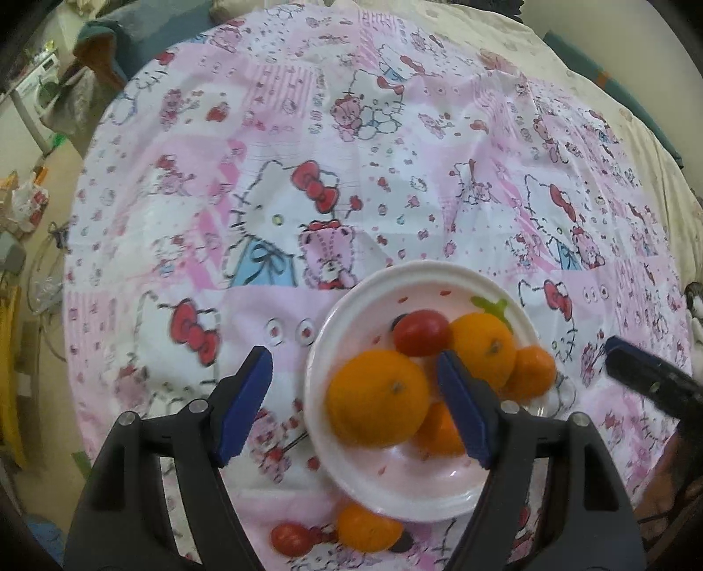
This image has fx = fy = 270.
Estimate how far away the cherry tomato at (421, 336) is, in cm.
17.8
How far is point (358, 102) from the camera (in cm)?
28.4
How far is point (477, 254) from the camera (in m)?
0.234
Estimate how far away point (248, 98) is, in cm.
24.9
